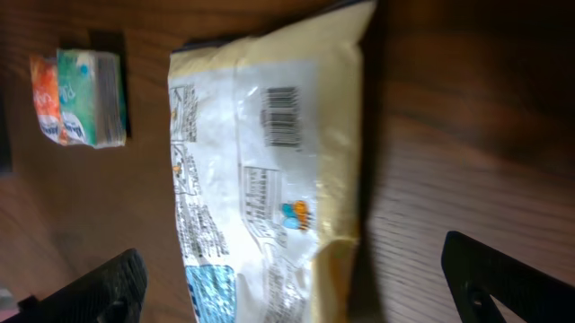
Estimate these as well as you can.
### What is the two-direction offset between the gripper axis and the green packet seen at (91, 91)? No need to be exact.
0.15m to the left and 0.03m up to line up with the green packet seen at (91, 91).

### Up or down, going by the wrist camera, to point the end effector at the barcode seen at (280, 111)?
Go up to aim at the barcode seen at (280, 111).

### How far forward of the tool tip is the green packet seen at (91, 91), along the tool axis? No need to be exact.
Close to 0.15m.

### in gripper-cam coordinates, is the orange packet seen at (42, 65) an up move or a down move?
Nudge it up.

